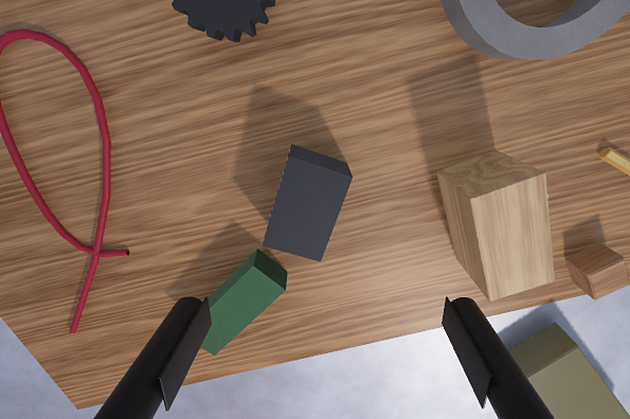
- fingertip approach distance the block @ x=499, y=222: 8.6 centimeters
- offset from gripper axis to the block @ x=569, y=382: right 19.8 centimeters, down 16.0 centimeters
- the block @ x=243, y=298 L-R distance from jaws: left 5.9 centimeters
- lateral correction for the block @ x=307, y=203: left
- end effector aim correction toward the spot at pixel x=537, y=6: right 11.8 centimeters, up 10.6 centimeters
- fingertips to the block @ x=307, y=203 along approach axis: 10.3 centimeters
